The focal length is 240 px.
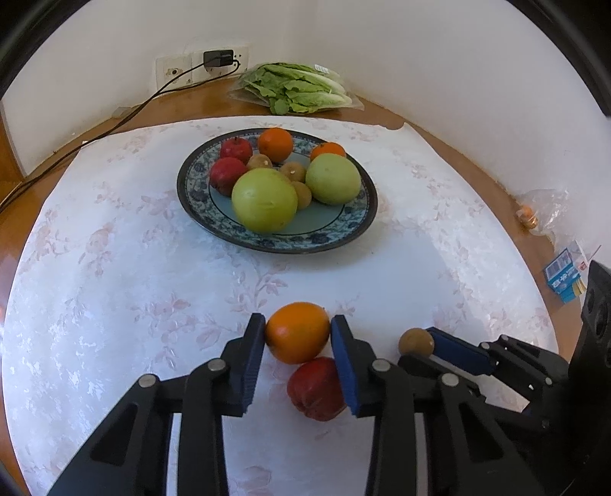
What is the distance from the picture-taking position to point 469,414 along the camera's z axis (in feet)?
0.156

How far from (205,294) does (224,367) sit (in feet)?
0.237

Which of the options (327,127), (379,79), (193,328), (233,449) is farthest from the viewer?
(379,79)

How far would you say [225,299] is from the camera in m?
0.140

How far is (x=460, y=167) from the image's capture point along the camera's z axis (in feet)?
1.248

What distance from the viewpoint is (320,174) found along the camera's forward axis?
0.171 m

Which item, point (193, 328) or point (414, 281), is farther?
point (414, 281)

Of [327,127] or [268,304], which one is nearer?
[268,304]

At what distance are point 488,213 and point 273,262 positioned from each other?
0.338 metres

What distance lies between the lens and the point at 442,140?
1.522 ft

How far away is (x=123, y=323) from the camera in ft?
0.377

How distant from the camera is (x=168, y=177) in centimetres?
19.4

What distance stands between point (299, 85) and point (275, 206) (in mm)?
314

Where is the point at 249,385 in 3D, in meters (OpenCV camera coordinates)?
(-0.018, 0.047, 0.079)

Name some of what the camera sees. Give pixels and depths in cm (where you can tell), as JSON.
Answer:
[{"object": "white floral cloth", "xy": [115, 267], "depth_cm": 13.4}, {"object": "small blue carton", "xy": [565, 275]}, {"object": "plastic bag", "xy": [542, 214]}, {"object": "red apple", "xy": [317, 389], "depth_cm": 9.5}, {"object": "orange", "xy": [297, 331], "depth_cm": 10.8}, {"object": "blue-patterned plate", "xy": [214, 214], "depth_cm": 16.6}]

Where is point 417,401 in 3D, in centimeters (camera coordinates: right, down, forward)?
(4.2, 4.9, 6.3)

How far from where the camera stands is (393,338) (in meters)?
0.145

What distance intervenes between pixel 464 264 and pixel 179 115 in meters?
0.447
